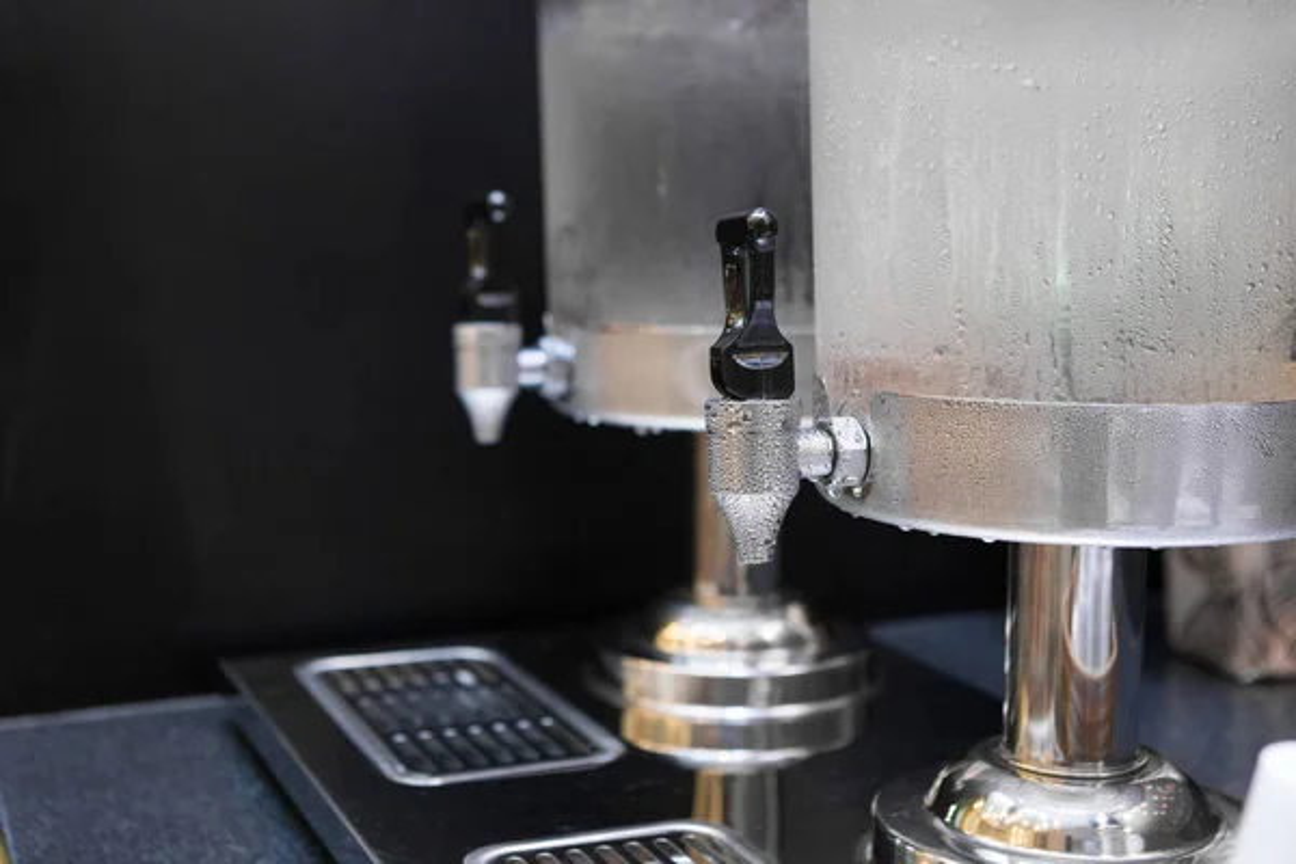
Prompt: I'm curious how wide the chrome cylindrical stand located at 1074,659 is. Round it. Tell me briefly.
Response: Looks like 5 centimeters.

Prompt: What's the z-distance of the chrome cylindrical stand located at 1074,659 from the camera? Round it. Answer in a sentence.
Response: That's 95 centimeters.

Prompt: How long is the metal nut on spigot located at 847,456, measured along its longest visible side? Round it. Tell me briefly.
Response: Around 3 centimeters, longest side.

